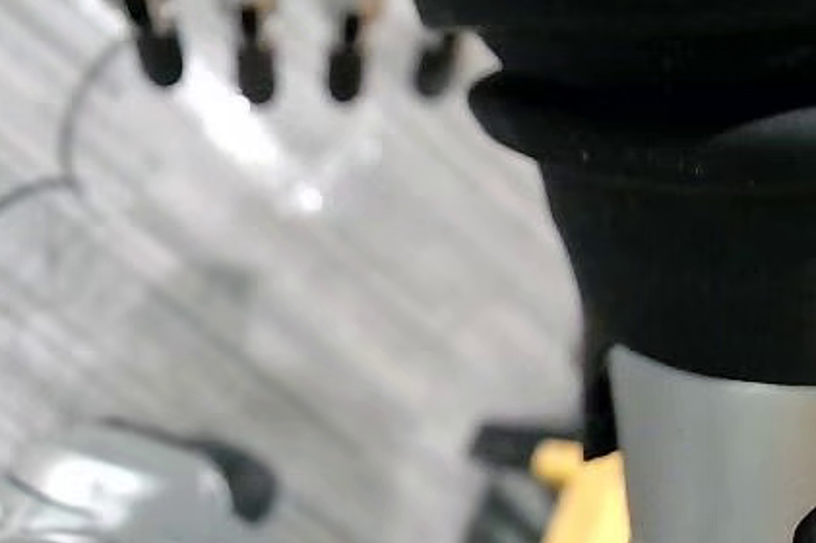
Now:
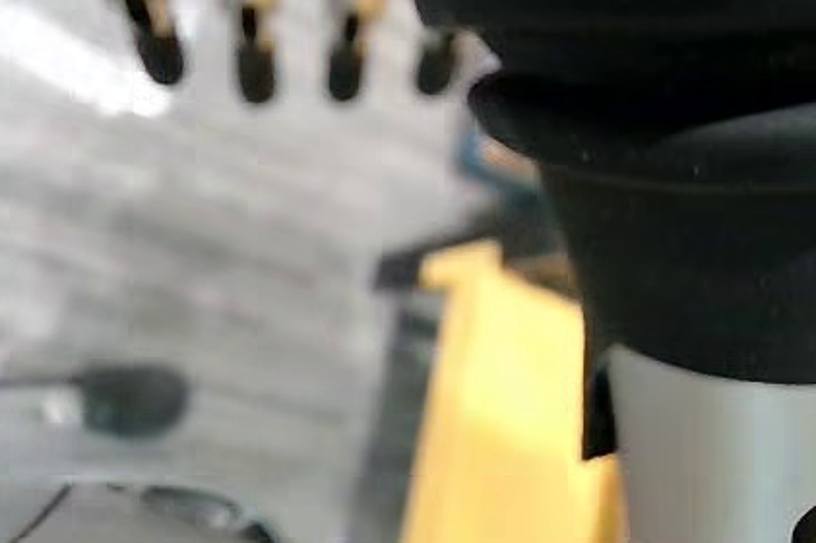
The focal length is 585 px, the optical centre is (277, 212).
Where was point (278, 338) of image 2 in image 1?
[368, 469]
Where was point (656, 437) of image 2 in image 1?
on the gripper
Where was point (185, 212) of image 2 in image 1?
[318, 318]
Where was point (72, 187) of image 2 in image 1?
[233, 265]
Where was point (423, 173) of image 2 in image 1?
[544, 354]
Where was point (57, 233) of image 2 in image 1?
[208, 301]
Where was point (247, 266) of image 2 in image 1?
[359, 388]
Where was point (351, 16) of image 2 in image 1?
on the gripper
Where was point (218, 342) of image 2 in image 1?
[313, 452]
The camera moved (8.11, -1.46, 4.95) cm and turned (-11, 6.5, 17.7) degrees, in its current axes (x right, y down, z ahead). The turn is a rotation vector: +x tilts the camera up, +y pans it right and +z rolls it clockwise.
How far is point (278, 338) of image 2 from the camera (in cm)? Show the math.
In image 1: (368, 469)
Lens distortion: small
Without the rotation = (368, 469) rotated by (11, -6.5, -17.7) degrees = (350, 316)
Shift in x = 350 - 278 = 72 px
Pixels from centre = 350 - 277 = 73 px
Depth = (focal length * move right - pixels from centre * move ahead) / shift = (585 * 8.11 - 73 * 4.95) / 72 = (4744.35 - 361.35) / 72 = 4383 / 72 = 60.9 cm
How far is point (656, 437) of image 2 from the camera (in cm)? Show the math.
In image 1: it moves with the camera, so can't triangulate
Estimated depth ≈ 7.4 cm
